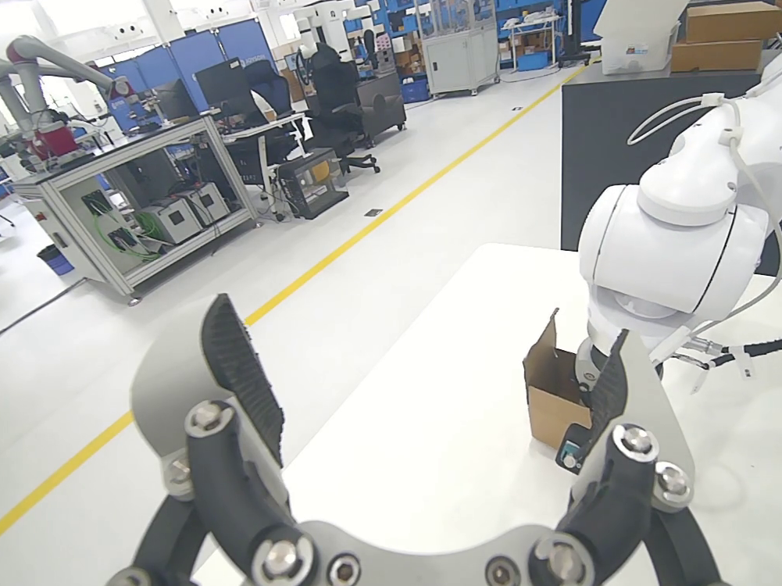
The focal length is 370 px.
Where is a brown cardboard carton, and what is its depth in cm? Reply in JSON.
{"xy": [697, 54], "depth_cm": 93.5}
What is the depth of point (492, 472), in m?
0.482
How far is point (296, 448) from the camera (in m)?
1.375
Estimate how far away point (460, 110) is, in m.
4.949
